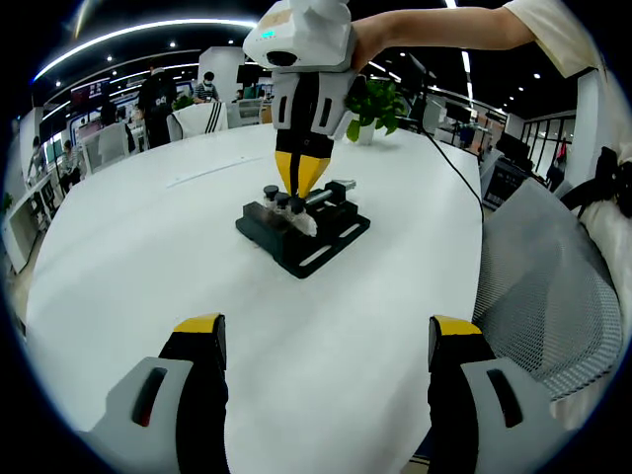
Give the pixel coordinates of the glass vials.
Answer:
(304,222)

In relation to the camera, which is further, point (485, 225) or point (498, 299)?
point (485, 225)

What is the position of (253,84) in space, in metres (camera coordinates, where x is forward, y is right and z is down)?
(3.291, -1.435, -2.942)

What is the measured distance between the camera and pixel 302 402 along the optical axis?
11.4 centimetres

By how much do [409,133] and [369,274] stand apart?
176.4 cm

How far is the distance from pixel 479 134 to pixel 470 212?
205.92 inches

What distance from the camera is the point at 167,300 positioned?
0.535ft

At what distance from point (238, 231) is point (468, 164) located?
1.169 m

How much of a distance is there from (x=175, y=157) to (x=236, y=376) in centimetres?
72.2

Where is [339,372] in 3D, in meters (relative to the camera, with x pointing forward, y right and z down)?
(0.137, 0.012, 0.113)

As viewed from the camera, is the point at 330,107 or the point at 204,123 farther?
the point at 204,123

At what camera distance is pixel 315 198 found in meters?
0.284

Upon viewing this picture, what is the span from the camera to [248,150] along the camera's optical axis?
612mm

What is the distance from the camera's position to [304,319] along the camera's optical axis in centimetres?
17.7

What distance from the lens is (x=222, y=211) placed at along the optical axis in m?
0.307

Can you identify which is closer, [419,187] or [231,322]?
[231,322]

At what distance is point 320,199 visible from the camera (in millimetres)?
290

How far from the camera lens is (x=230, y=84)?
3803 mm
